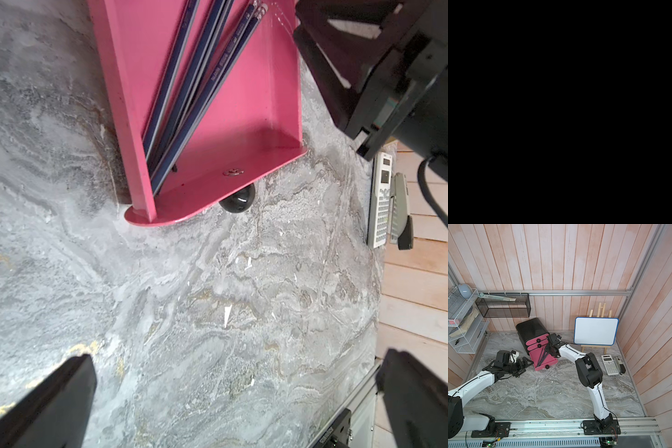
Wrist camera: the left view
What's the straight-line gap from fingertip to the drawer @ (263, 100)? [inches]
I'd put it at 8.6 inches.

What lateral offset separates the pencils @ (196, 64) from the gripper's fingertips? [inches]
Roughly 1.1 inches left.

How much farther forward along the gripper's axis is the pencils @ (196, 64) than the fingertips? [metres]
0.163 metres.

